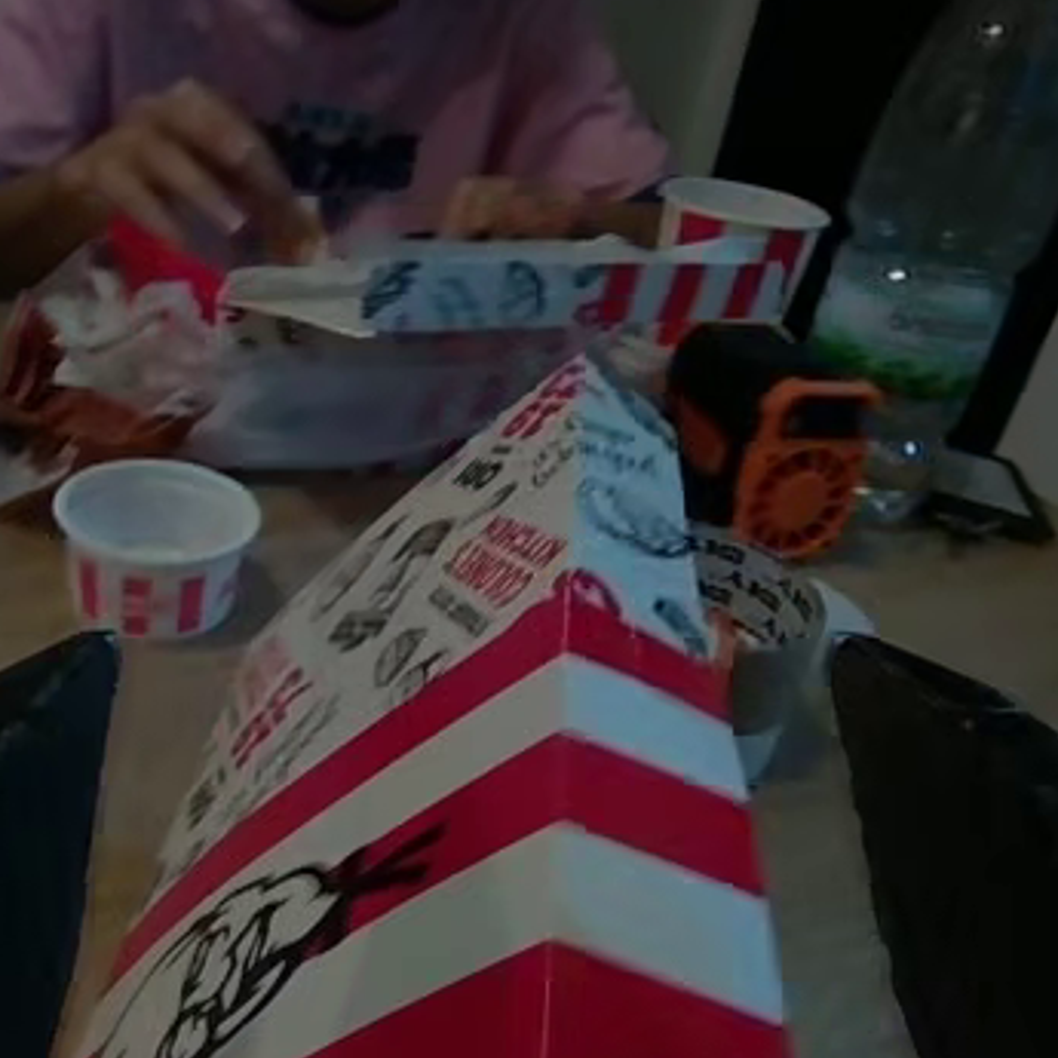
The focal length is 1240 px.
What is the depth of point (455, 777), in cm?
17.0
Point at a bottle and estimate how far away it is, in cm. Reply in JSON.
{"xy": [964, 173], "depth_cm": 53.8}
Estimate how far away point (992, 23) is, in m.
0.52
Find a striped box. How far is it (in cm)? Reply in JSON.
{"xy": [440, 1013], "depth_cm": 13.4}
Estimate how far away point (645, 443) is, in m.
0.25
